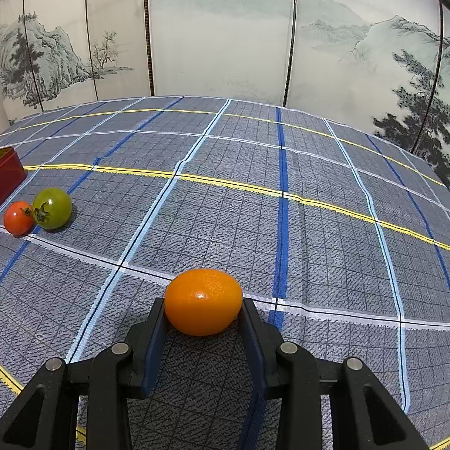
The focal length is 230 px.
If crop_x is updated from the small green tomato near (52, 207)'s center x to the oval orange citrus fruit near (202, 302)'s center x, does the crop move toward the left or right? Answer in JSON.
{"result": "right"}

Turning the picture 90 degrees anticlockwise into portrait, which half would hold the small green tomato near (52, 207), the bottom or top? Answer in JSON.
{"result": "bottom"}

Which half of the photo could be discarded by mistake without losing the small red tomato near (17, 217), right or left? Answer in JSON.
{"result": "right"}

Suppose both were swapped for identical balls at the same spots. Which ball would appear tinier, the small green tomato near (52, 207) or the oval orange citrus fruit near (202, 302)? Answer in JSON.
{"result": "the small green tomato"}

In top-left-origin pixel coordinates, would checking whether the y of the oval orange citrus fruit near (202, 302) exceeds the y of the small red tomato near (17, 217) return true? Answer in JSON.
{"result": "yes"}

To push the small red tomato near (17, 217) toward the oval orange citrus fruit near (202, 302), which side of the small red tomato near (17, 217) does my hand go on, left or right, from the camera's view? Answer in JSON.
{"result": "left"}

